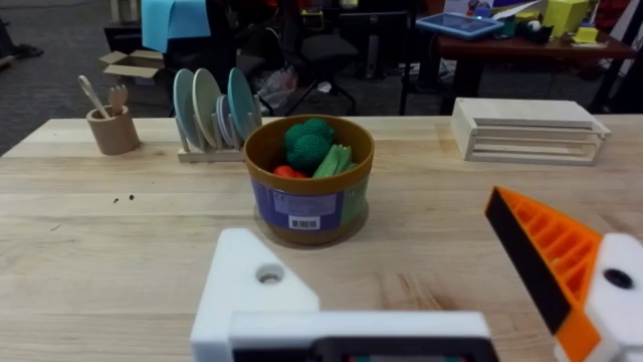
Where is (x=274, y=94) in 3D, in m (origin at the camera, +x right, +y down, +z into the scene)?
(-0.334, -0.689, 2.782)

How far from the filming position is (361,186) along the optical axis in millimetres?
375

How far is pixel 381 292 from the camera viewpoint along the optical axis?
353mm

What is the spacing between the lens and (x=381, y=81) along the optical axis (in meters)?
3.16

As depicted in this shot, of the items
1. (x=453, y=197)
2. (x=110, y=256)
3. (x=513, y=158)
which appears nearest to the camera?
(x=110, y=256)

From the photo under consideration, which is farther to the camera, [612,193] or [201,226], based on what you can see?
[612,193]

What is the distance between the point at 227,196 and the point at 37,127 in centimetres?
289.3

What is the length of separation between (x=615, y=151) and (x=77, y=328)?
0.72 meters

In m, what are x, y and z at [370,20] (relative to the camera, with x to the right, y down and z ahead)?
(0.424, -1.348, 3.010)

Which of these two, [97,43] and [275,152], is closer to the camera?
[275,152]

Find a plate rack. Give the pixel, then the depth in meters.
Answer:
(213, 113), 0.518 meters

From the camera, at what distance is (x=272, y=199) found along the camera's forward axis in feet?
1.19

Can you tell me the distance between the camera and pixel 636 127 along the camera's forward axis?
61.5 centimetres

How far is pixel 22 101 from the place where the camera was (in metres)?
3.01

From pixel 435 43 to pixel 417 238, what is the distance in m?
1.42

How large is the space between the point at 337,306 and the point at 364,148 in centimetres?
17.3

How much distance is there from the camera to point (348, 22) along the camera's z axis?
3.03 meters

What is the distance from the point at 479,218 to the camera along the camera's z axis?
0.44 meters
